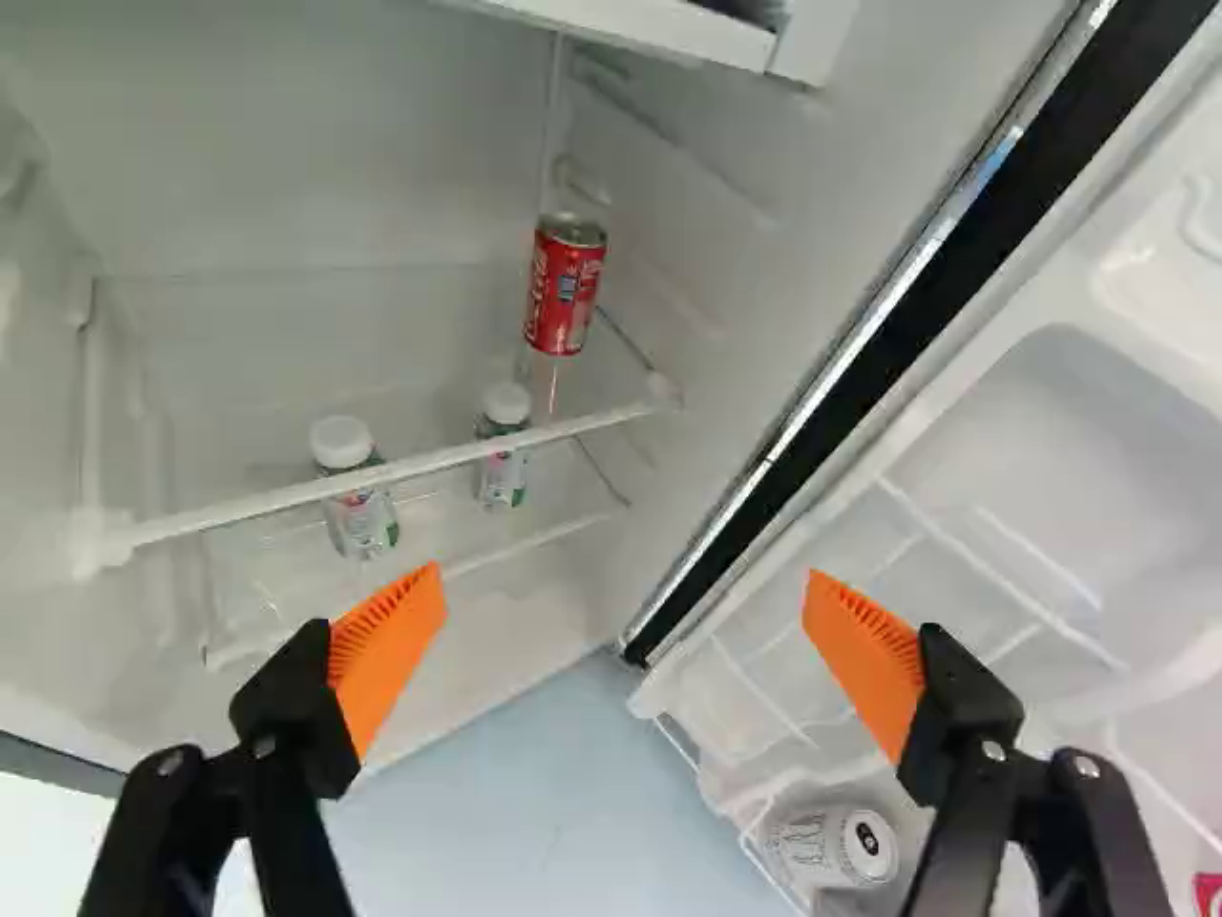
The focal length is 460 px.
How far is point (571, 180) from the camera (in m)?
0.449
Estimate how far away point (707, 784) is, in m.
0.539
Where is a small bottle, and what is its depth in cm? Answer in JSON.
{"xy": [363, 524], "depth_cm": 38.0}
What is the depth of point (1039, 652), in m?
0.223
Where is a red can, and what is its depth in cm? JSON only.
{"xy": [569, 243], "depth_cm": 33.8}
